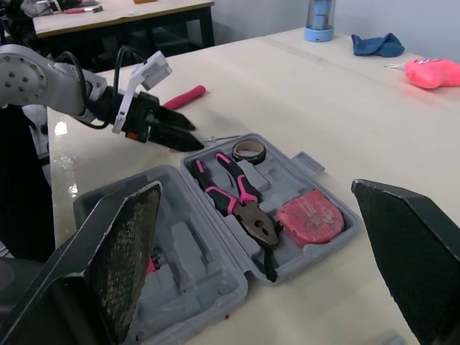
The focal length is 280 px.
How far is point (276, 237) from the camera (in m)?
0.262
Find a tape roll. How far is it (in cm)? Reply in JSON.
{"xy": [251, 151], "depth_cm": 37.0}
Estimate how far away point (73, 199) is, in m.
0.347
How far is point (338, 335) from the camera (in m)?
0.208
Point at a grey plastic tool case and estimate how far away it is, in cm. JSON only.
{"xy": [198, 285], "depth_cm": 23.9}
